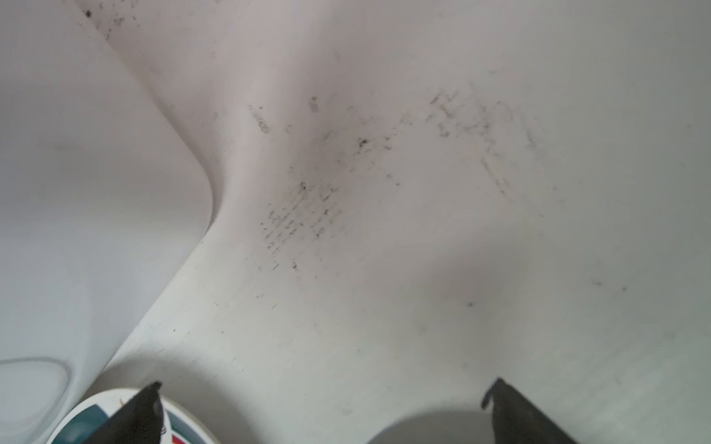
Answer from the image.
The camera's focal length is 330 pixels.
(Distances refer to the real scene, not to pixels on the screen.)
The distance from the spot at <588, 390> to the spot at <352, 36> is 17.2 centimeters.
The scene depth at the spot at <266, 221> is 17.2 centimeters.
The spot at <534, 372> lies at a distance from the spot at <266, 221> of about 13.3 centimeters.
